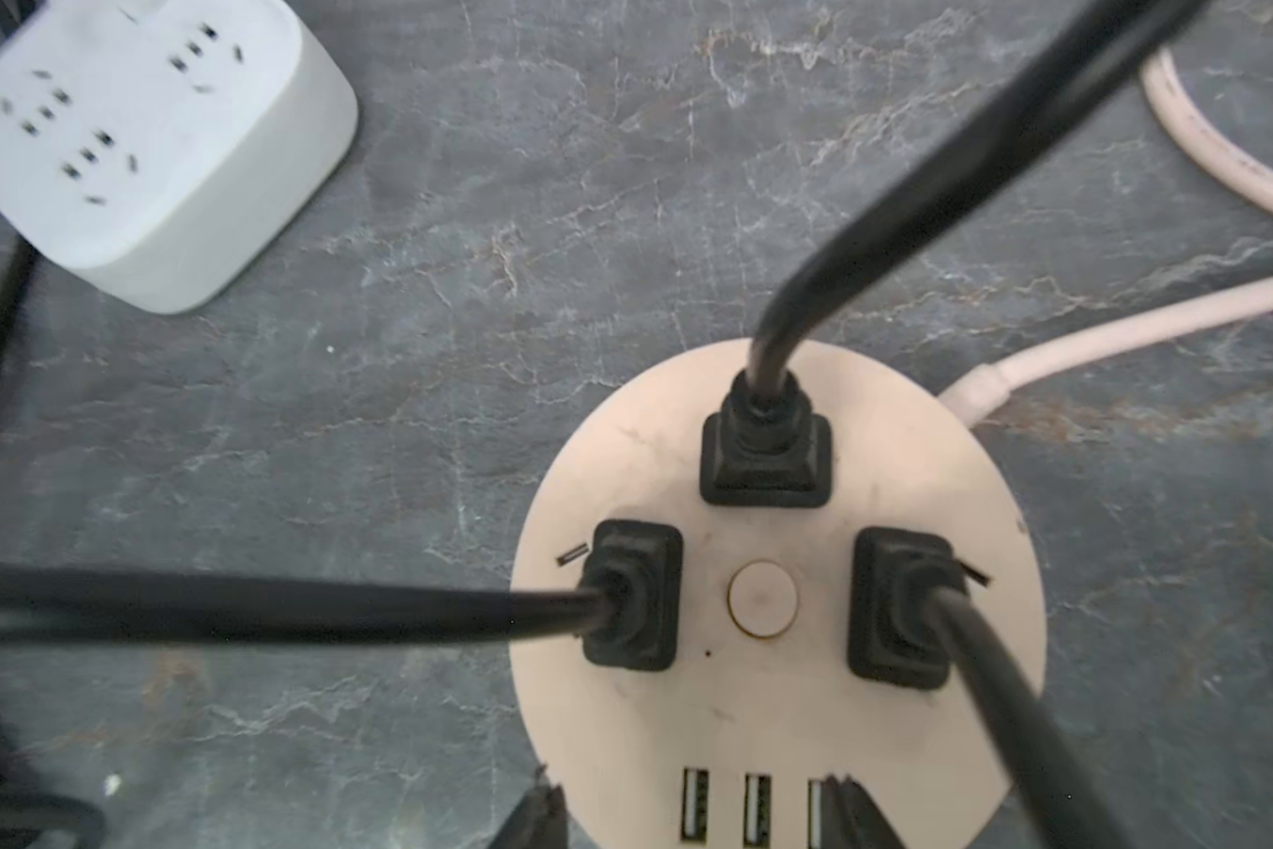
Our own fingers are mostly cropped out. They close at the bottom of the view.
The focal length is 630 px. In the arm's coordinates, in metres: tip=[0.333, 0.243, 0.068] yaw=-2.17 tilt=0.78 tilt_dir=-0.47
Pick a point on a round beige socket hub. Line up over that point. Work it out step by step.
Round beige socket hub: at (751, 713)
Spot straight below the gripper: (717, 782)
Error right in the picture ≈ 0.007 m
Error up in the picture ≈ 0.012 m
Picture right, in the arm's axes = (cos(yaw), sin(yaw)) = (cos(-2.17), sin(-2.17)) = (-0.564, -0.826)
Picture up, in the arm's axes = (-sin(yaw), cos(yaw)) = (0.826, -0.564)
Move = error right × picture right + error up × picture up = 0.007 × (-0.564, -0.826) + 0.012 × (0.826, -0.564) = (0.006, -0.013) m
New position = tip + move = (0.333, 0.243) + (0.006, -0.013) = (0.339, 0.230) m
Length of the move = √(0.006² + (-0.013)²) = 0.014 m
Lined up already (within 0.02 m)? 0.014 < 0.02, so yes
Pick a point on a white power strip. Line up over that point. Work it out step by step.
White power strip: at (153, 116)
Spot straight below the gripper: (717, 782)
Error right in the picture ≈ -0.162 m
Error up in the picture ≈ 0.161 m
Picture right, in the arm's axes = (cos(yaw), sin(yaw)) = (cos(-2.17), sin(-2.17)) = (-0.564, -0.826)
Picture up, in the arm's axes = (-sin(yaw), cos(yaw)) = (0.826, -0.564)
Move = error right × picture right + error up × picture up = -0.162 × (-0.564, -0.826) + 0.161 × (0.826, -0.564) = (0.224, 0.043) m
New position = tip + move = (0.333, 0.243) + (0.224, 0.043) = (0.557, 0.286) m
Length of the move = √(0.224² + 0.043²) = 0.228 m
Lined up already (within 0.02 m)? 0.228 ≥ 0.02, so no
